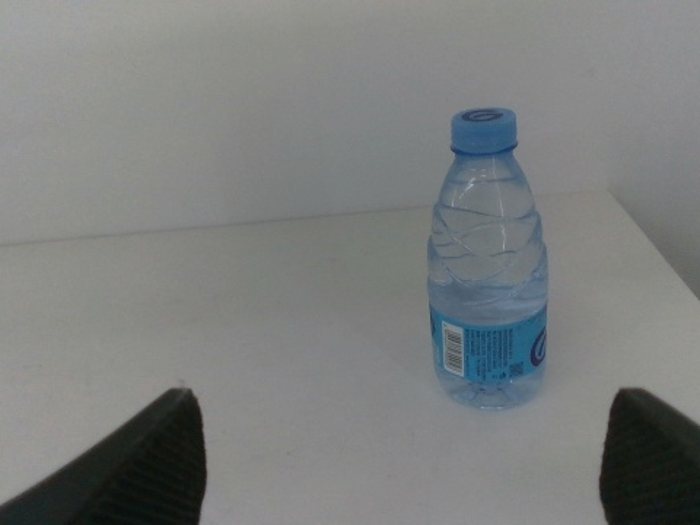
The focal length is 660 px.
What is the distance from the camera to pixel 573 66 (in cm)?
57.9

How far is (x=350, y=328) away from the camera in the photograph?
469 mm

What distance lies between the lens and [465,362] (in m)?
0.36

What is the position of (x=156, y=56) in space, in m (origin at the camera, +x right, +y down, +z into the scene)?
(-0.170, -0.182, 0.588)

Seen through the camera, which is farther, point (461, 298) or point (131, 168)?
point (131, 168)

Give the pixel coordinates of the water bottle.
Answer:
(489,263)

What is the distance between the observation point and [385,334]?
1.507 feet

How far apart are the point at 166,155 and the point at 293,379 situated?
12.08 inches

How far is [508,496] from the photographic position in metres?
0.33

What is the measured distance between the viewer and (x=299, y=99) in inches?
23.73

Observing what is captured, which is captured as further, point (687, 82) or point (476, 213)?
point (687, 82)

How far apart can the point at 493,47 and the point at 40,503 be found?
1.847ft

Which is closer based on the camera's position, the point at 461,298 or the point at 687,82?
the point at 461,298

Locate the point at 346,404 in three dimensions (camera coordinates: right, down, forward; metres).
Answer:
(-0.002, 0.086, 0.397)

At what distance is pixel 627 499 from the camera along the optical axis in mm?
107

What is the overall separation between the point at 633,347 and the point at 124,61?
47.8 centimetres

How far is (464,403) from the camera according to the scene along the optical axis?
38.0 cm

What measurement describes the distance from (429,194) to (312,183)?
0.376 ft
